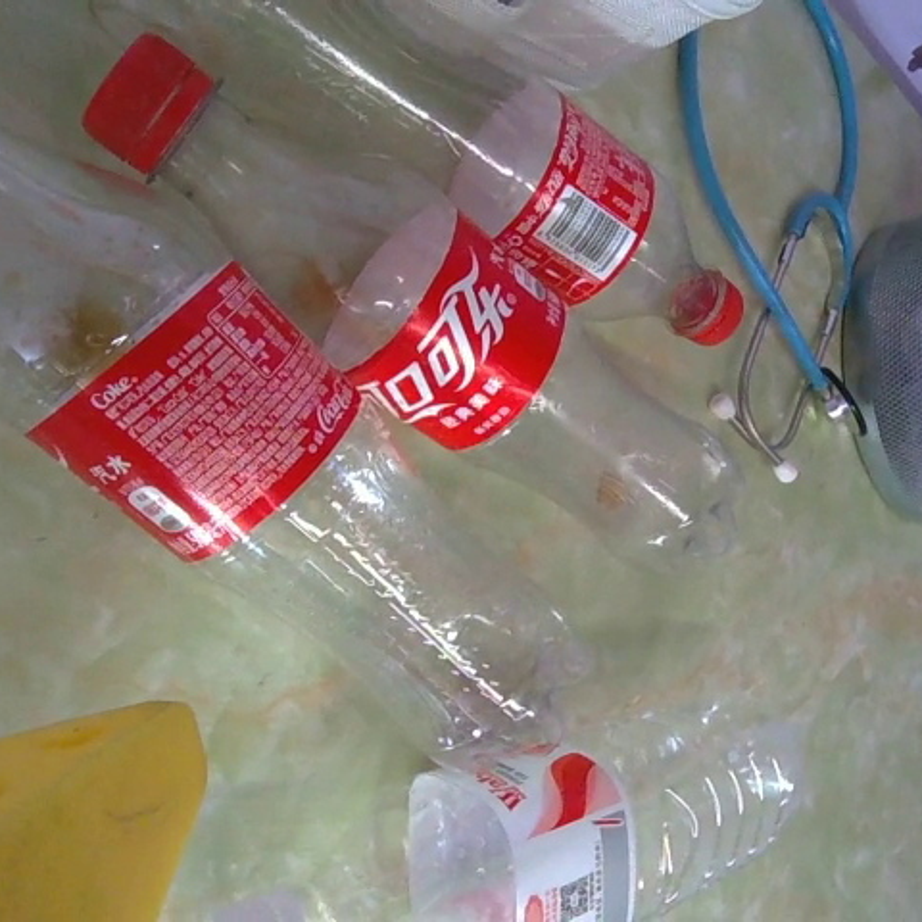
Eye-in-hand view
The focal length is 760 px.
Question: How wide is the red Coke label seen at x=218, y=413, for grasping purposes?
Answer: about 5.5 cm

Question: Which lies at the greater depth: the stethoscope seen at x=824, y=388 or the red Coke label seen at x=218, y=413?
Answer: the stethoscope

Question: Compute the depth of the smaller bottle seen at x=586, y=216 in camera coordinates.
Answer: about 24.4 cm

